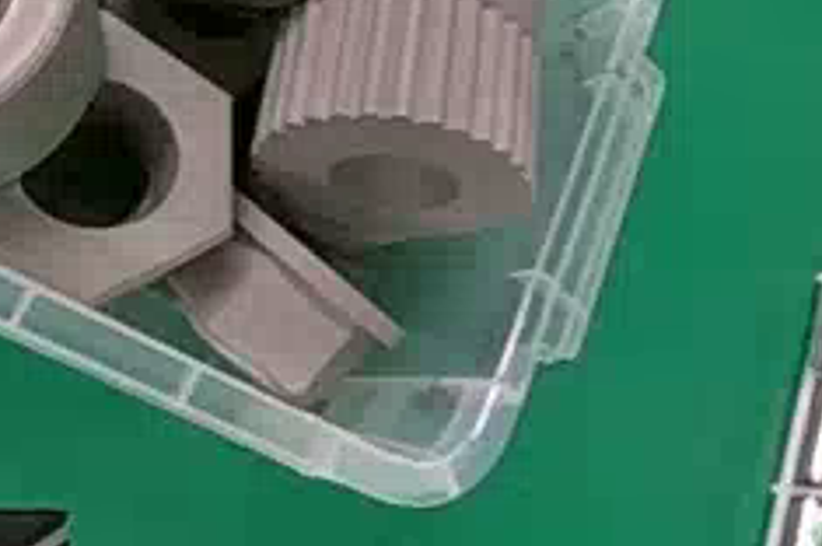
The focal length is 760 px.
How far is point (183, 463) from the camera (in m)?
0.338
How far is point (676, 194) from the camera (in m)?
0.505
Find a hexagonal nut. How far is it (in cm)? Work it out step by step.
Pixel: (285, 320)
Edges: (237, 363), (321, 264)
Size in pixels = sqrt((321 - 237)^2 + (363 - 264)^2) = 130 px
True size ≈ 5.0 cm
Distance = focal length * true size / size in pixels = 760 * 5.0 / 130 = 29.2 cm
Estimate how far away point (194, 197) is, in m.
0.257
